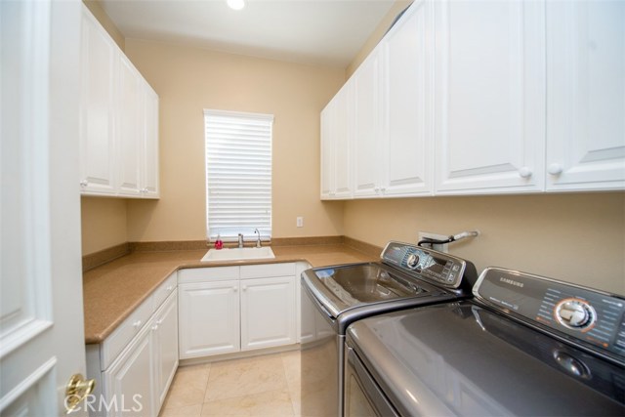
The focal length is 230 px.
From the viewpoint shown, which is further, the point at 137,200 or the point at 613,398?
the point at 137,200

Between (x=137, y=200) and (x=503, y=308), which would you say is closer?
(x=503, y=308)

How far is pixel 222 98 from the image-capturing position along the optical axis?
7.72 feet

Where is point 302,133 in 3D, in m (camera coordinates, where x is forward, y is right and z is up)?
(2.56, -0.11, 0.84)

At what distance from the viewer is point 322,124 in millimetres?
2441

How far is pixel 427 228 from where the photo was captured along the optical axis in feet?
4.91

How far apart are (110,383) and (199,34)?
2589 mm

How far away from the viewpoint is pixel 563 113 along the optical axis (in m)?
0.62

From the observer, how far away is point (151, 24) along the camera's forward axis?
199 centimetres

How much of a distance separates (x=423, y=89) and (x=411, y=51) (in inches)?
9.5

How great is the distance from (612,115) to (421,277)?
0.84 m

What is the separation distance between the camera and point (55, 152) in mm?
475

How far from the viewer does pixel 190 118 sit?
2.29 metres

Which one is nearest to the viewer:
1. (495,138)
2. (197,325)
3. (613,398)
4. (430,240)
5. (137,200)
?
(613,398)

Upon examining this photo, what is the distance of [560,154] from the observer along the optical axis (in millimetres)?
625

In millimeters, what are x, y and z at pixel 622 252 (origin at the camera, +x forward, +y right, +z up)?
(722, 977, -138)

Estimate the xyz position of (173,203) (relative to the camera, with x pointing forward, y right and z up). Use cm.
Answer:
(228, -138, 5)

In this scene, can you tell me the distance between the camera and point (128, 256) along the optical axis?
80.9 inches

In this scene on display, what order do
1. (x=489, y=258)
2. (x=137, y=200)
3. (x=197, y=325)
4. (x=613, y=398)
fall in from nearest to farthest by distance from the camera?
(x=613, y=398), (x=489, y=258), (x=197, y=325), (x=137, y=200)

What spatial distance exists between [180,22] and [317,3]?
119 centimetres

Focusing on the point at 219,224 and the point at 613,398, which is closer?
the point at 613,398

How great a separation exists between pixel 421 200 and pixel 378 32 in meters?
1.57

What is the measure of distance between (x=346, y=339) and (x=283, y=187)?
1.90m
